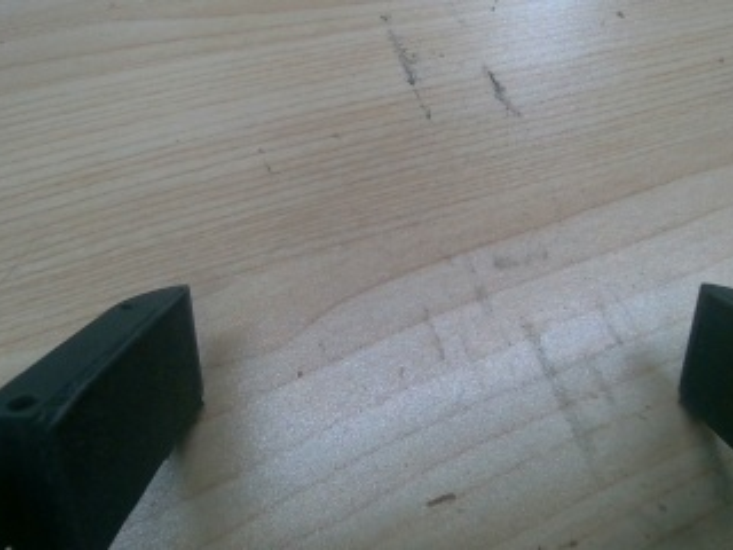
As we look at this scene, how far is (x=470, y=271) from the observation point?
10.7 cm

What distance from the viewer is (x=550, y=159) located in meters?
0.120

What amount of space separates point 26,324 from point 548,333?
0.109m

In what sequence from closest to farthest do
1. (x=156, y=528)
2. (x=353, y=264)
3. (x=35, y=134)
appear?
(x=156, y=528) → (x=353, y=264) → (x=35, y=134)

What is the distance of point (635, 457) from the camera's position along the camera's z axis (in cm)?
8.9

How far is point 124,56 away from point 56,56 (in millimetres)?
20

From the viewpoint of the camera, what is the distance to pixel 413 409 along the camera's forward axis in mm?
95

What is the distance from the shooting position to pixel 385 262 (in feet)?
0.359

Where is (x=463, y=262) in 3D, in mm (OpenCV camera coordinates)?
(22, -3, 108)

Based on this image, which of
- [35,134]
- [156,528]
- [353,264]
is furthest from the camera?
[35,134]

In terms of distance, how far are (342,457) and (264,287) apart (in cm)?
3.9

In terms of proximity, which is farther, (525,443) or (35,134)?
(35,134)

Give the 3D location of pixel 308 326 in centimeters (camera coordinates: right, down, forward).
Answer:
(-1.2, 1.1, 10.4)

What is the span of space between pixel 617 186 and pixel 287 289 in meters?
0.081

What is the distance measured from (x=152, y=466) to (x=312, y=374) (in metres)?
0.034

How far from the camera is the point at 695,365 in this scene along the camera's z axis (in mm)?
79

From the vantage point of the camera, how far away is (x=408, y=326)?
0.336ft

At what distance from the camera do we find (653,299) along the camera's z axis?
0.336 ft

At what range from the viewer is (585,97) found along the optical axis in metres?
0.128

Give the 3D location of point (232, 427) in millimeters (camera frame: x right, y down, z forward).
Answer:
(-25, 29, 95)

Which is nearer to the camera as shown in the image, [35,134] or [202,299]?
[202,299]

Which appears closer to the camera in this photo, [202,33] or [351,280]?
[351,280]

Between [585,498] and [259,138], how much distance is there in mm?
107
